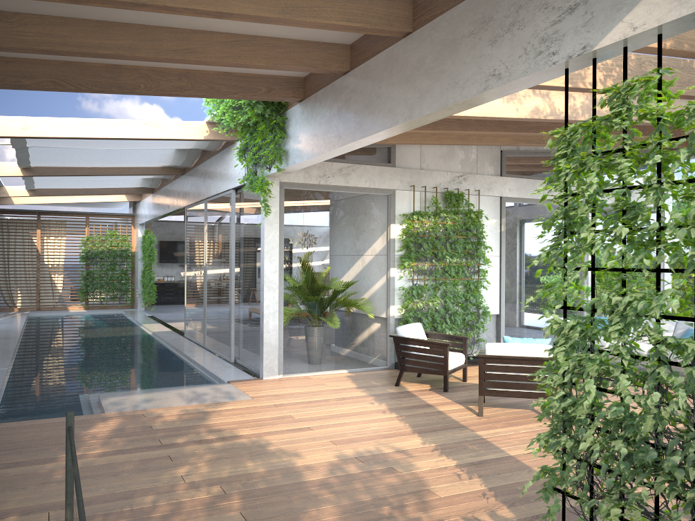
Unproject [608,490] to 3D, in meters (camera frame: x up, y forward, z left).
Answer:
(-1.23, 3.28, -1.39)

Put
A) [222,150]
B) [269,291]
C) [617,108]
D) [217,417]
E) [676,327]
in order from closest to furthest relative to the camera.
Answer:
[617,108]
[217,417]
[269,291]
[676,327]
[222,150]

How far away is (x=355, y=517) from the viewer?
12.4 feet

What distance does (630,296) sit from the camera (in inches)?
122

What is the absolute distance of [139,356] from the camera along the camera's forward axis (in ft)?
34.6

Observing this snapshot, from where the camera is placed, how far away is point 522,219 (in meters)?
10.2

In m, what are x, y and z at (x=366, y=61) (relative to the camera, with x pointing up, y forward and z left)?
(1.80, 5.56, -0.17)

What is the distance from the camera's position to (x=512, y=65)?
3807 millimetres

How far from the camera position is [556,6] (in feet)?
11.4

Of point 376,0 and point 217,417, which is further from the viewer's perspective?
point 217,417

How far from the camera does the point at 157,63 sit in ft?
20.2

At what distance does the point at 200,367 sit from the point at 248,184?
10.6ft

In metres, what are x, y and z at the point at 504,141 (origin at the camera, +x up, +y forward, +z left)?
(1.80, 9.31, -2.39)

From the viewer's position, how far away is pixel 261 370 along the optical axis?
324 inches

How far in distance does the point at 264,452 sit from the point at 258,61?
3.40 meters

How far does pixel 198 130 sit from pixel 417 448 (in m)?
5.93

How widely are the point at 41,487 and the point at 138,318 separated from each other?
13184 mm

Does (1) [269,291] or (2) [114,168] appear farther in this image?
(2) [114,168]

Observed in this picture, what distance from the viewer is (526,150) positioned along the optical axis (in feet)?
33.4

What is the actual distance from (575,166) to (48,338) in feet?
40.6

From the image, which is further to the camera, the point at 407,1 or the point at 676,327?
the point at 676,327

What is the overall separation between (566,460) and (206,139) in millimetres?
7179

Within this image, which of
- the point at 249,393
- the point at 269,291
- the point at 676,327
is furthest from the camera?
the point at 676,327
